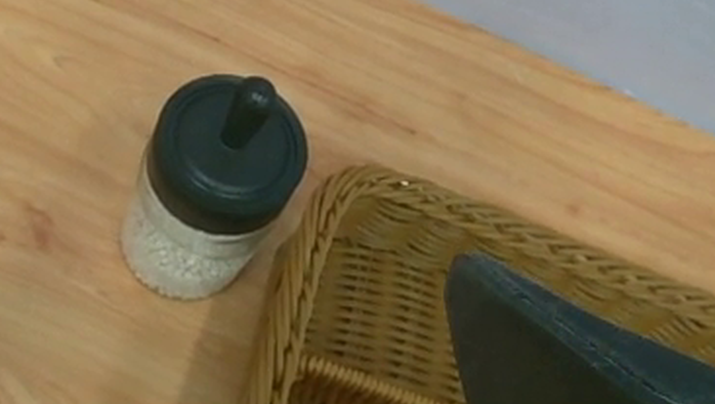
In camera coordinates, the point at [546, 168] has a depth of 52.0 centimeters.
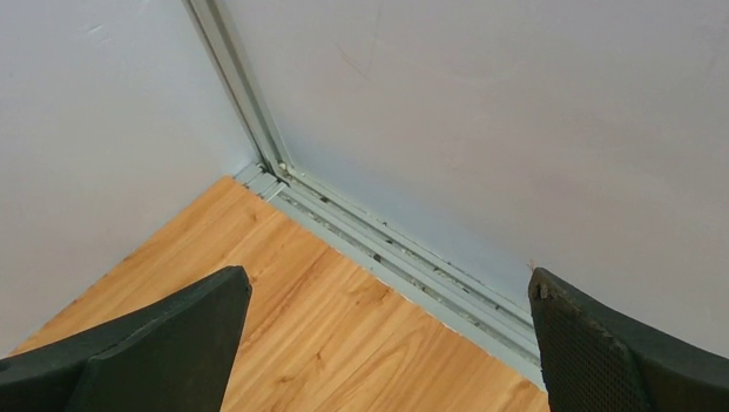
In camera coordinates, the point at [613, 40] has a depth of 26.3 centimeters.
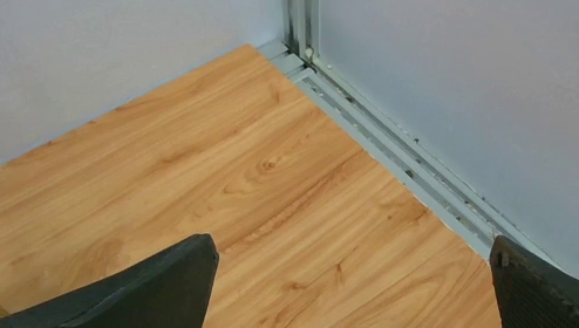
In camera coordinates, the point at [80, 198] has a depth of 47.1 centimeters.
